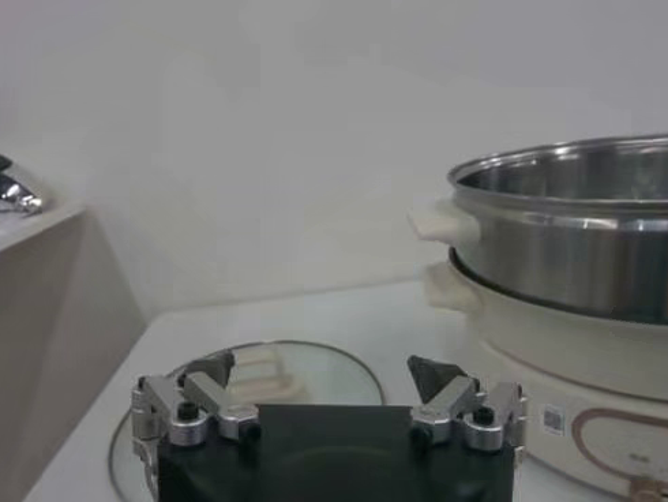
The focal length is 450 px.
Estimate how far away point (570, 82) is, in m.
0.65
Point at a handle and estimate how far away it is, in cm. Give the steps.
Location: (442, 224)
Edge pixels: (418, 238), (469, 215)
Size in pixels = √((469 - 418)² + (238 - 215)²) = 56 px
Real size ≈ 4.1 cm
Depth = focal length · real size / size in pixels = 450 · 4.1 / 56 = 32.9 cm
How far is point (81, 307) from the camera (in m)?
0.78
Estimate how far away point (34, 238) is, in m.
0.73
